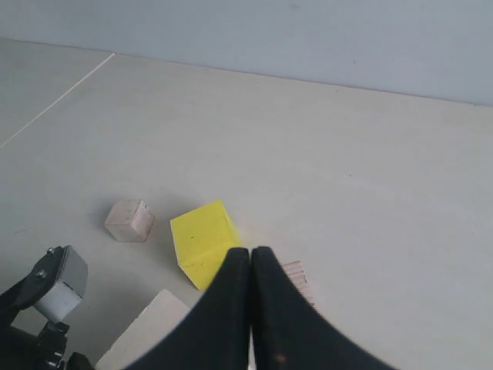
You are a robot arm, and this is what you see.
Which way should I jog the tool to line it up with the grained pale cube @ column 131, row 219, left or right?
left

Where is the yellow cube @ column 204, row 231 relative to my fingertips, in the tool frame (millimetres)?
left by 41 / down by 123 / forward by 247

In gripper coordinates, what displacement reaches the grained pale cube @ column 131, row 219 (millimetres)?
left by 139 / down by 148 / forward by 322

